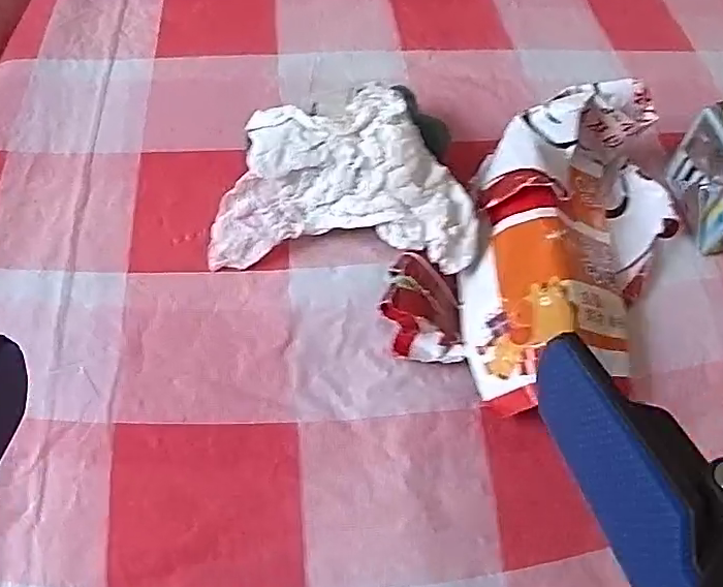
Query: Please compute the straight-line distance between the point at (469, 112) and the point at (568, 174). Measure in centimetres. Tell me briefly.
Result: The 3D distance between the point at (469, 112) and the point at (568, 174) comes to 6.3 centimetres.
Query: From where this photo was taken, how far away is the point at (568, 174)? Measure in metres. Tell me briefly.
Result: The range from the camera to the point at (568, 174) is 0.215 metres.
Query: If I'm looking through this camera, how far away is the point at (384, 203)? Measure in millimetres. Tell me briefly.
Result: In camera coordinates, the point at (384, 203) has a depth of 205 millimetres.
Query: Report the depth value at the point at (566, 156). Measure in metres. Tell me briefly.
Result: The point at (566, 156) lies at roughly 0.217 metres from the camera.
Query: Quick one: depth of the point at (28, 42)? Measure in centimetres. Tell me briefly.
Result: The point at (28, 42) is at a depth of 25.3 centimetres.
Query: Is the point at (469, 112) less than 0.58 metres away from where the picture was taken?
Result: yes
